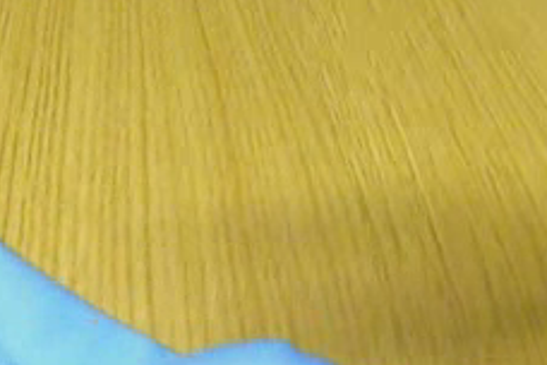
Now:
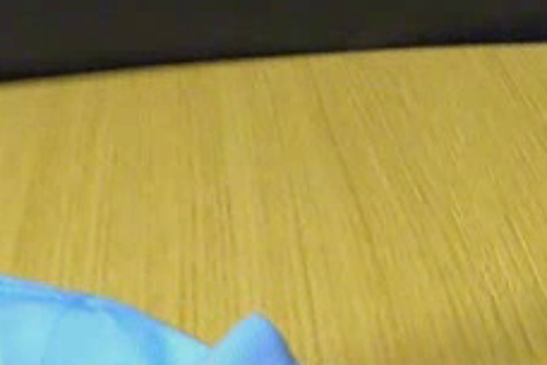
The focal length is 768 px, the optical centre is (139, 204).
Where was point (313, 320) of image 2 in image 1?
[145, 201]
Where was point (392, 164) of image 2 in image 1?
[254, 42]
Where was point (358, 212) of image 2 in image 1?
[207, 88]
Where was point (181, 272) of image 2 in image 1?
out of view
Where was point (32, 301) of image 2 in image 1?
out of view
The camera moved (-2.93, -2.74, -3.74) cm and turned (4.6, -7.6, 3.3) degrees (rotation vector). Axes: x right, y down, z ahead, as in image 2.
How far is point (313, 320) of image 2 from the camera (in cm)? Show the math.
In image 1: (145, 201)
Lens distortion: too large to triangulate
Depth ≈ 23.9 cm
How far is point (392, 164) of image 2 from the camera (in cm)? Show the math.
In image 1: (254, 42)
Lens distortion: too large to triangulate
Depth ≈ 29.1 cm
